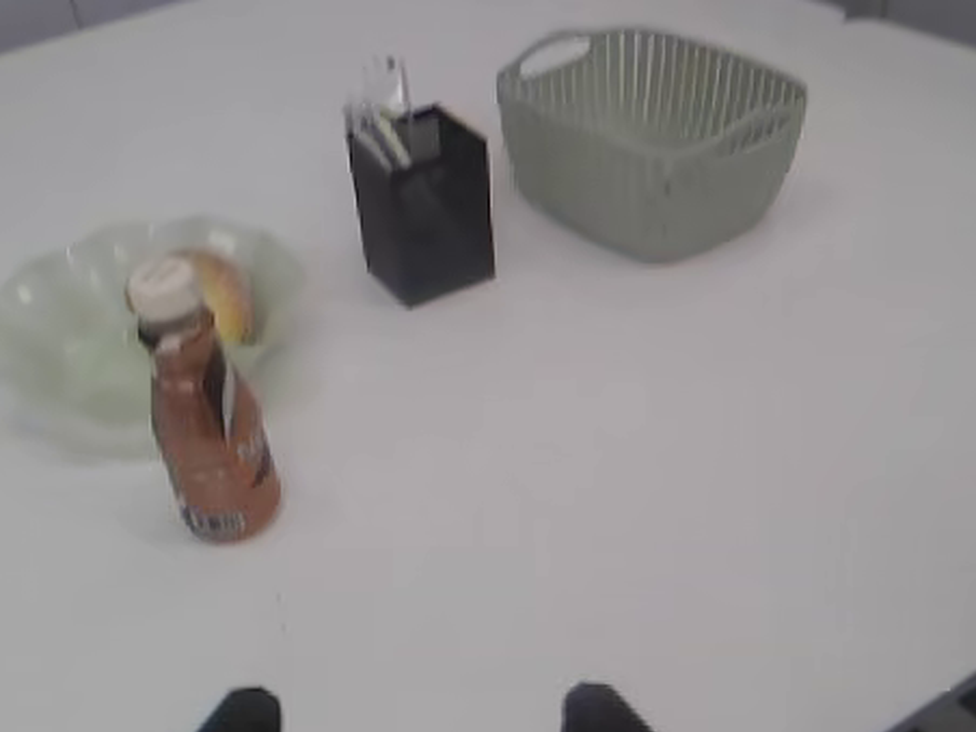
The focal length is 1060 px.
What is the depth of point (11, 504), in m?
0.639
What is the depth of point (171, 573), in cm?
57.9
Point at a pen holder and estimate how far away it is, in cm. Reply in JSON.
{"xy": [424, 214], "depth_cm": 69.8}
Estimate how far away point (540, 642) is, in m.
0.515
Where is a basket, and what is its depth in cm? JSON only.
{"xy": [625, 171], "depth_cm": 70.7}
